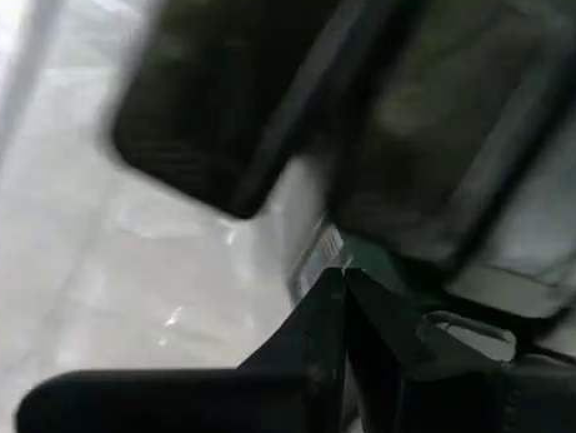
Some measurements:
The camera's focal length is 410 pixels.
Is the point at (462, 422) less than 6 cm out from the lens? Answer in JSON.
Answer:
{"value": true}
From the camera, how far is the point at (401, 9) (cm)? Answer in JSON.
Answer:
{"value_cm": 6}
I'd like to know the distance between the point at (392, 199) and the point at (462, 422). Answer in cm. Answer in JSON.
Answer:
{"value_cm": 4}
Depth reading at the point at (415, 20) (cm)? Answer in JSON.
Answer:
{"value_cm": 6}
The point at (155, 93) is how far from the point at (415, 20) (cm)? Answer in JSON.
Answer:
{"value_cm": 4}
